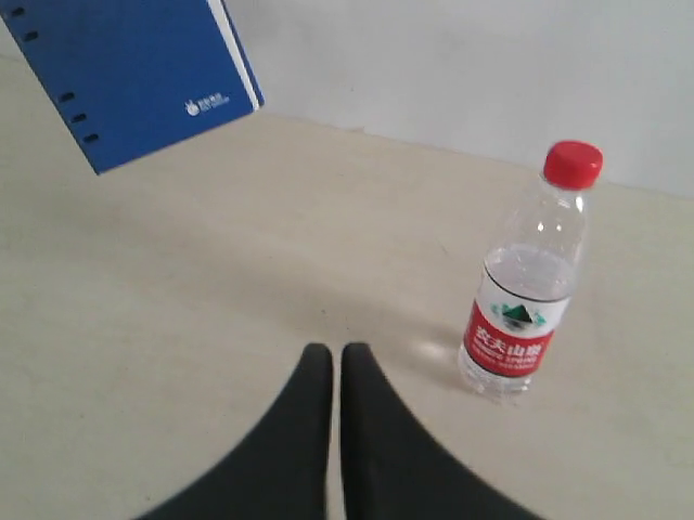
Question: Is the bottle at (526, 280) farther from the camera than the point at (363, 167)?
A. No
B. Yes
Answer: A

